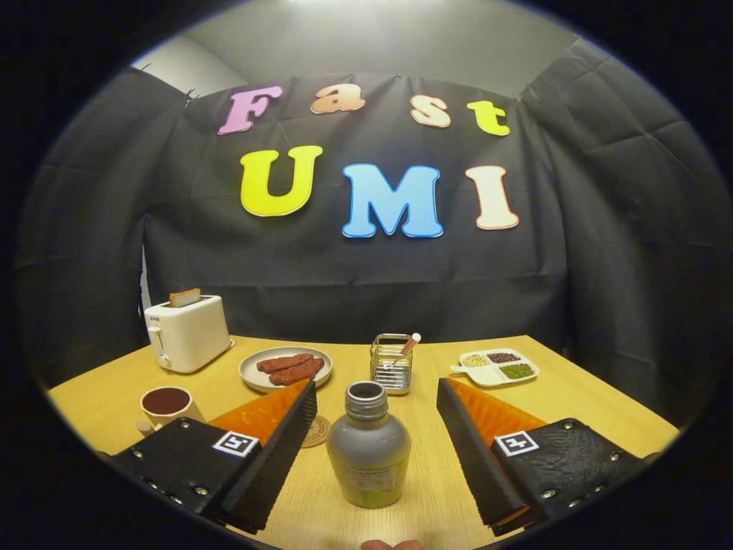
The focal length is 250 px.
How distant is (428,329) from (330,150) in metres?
0.762

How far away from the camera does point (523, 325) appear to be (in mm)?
721

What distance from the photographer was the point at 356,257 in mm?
756

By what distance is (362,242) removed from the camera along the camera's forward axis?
756mm

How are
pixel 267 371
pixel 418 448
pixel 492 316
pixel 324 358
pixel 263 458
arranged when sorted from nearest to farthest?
1. pixel 263 458
2. pixel 418 448
3. pixel 267 371
4. pixel 324 358
5. pixel 492 316

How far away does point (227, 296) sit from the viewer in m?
0.757

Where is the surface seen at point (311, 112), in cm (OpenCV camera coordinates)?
(-22.7, -72.8, 76.4)

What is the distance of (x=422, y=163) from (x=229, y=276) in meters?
0.779

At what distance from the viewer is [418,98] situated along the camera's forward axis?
29.78 inches

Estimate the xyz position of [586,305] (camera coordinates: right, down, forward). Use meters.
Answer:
(0.712, 0.106, 0.573)

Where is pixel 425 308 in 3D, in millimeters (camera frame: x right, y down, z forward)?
(183, 117, 753)

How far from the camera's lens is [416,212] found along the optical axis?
0.753 m

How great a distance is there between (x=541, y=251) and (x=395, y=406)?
752 mm

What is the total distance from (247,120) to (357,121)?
0.479 metres

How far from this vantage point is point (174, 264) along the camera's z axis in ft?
2.479

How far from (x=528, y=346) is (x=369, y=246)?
56.9 cm

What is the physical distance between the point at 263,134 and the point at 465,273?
0.947 metres

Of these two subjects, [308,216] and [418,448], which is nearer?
[418,448]

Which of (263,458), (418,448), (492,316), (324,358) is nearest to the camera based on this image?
(263,458)

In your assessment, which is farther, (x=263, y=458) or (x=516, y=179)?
(x=516, y=179)

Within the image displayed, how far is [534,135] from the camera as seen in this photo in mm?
731

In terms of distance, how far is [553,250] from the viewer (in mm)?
701
